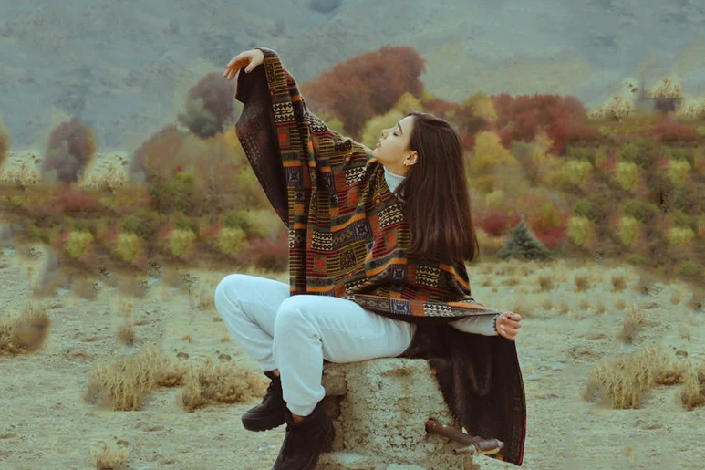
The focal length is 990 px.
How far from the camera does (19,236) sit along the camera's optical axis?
51.6 ft

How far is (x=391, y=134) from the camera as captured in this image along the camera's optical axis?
4.56 meters

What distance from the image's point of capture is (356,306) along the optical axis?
4352mm

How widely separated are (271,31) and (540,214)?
2015 cm

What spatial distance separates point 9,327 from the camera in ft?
32.7

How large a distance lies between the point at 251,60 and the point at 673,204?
9.79m

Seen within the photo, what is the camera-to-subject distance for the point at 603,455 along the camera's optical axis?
6788 mm

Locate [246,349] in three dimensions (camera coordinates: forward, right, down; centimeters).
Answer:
(451, -48, 52)

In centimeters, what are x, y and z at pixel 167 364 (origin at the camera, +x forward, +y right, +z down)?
(879, -165, 115)

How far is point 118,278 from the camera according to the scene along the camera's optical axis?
13482mm

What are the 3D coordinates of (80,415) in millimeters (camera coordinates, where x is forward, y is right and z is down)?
(7946, -2183, 1451)

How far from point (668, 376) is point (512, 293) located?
15.7ft

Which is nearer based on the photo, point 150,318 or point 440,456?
point 440,456

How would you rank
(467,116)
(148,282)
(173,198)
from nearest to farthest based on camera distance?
(148,282) < (173,198) < (467,116)

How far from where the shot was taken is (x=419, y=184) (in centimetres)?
450

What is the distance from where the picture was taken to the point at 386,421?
14.5 ft

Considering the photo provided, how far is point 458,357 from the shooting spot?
14.7 ft

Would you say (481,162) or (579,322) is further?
(481,162)

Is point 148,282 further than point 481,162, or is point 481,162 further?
point 481,162

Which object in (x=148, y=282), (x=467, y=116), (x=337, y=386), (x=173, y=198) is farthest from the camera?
(x=467, y=116)

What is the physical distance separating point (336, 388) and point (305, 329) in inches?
17.2

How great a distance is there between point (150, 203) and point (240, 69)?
513 inches

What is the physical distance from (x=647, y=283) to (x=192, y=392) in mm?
7346
